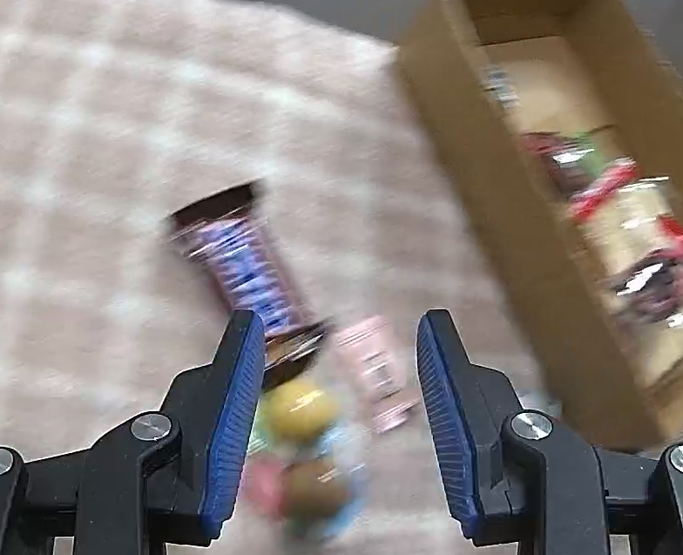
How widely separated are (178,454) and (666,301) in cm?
22.8

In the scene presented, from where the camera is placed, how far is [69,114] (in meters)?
0.211

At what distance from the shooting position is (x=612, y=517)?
7.0 centimetres

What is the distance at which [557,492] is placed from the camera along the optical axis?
6.7 cm

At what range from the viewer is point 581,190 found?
0.233 m

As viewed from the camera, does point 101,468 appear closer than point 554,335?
Yes

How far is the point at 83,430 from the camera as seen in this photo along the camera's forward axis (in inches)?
7.29

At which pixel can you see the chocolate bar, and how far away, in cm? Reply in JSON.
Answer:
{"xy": [240, 261], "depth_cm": 20.8}

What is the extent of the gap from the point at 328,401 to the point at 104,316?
9.5 centimetres

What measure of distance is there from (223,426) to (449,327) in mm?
53

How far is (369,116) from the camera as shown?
0.267 m

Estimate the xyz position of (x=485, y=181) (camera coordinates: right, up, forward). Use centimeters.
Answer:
(7.0, 4.5, 25.1)

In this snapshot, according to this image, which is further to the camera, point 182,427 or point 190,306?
point 190,306

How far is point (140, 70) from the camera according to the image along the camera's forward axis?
227mm

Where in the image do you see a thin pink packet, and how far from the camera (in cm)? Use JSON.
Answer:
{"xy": [373, 371], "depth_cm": 23.5}

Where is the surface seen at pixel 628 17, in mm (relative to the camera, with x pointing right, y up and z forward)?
(196, 167, 292)

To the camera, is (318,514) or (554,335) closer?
(318,514)

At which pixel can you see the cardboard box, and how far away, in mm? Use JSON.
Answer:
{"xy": [535, 209], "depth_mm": 226}

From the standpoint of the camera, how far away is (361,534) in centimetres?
21.4

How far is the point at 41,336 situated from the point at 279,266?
102 millimetres
